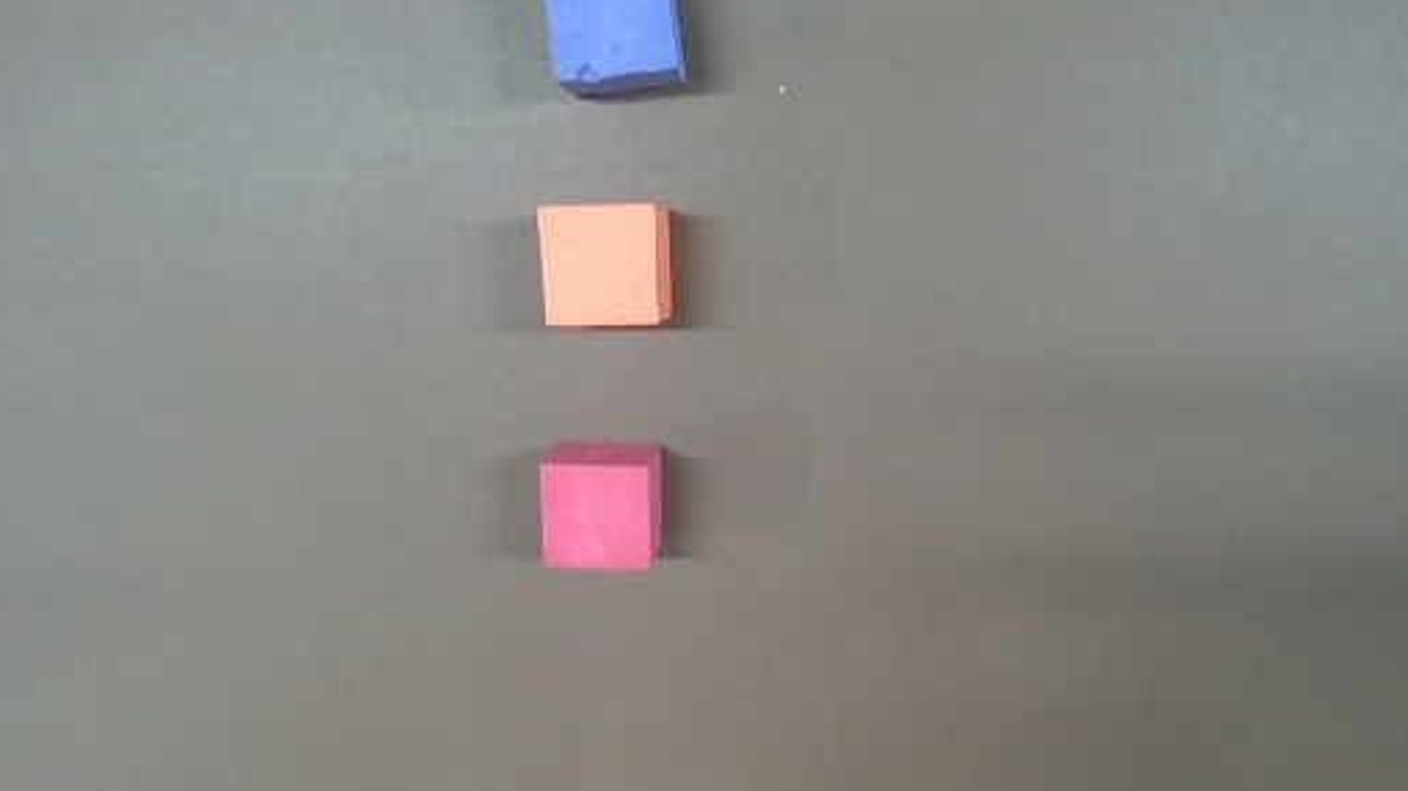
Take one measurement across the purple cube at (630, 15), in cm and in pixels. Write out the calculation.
Real size ≈ 6.6 cm
Opposite edges: (545, 27), (679, 9)
Size in pixels = √((679 − 545)² + (27 − 9)²) = 135 px
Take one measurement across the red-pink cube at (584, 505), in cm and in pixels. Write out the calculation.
Real size ≈ 6.7 cm
Opposite edges: (541, 505), (662, 505)
Size in pixels = 662 − 541 = 121 px
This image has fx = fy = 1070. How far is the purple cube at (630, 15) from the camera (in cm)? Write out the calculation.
Distance = focal length × real size ÷ size in pixels = 1070 × 6.6 ÷ 135 = 52.3 cm
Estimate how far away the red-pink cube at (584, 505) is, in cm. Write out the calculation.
Distance = focal length × real size ÷ size in pixels = 1070 × 6.7 ÷ 121 = 59.2 cm
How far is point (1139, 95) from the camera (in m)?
0.571
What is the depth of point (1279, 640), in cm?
66.0
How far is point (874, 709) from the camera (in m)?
0.681
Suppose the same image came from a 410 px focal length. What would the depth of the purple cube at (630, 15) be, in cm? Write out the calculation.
Distance = focal length × real size ÷ size in pixels = 410 × 6.6 ÷ 135 = 20.0 cm
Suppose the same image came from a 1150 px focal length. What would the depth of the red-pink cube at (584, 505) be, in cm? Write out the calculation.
Distance = focal length × real size ÷ size in pixels = 1150 × 6.7 ÷ 121 = 63.7 cm
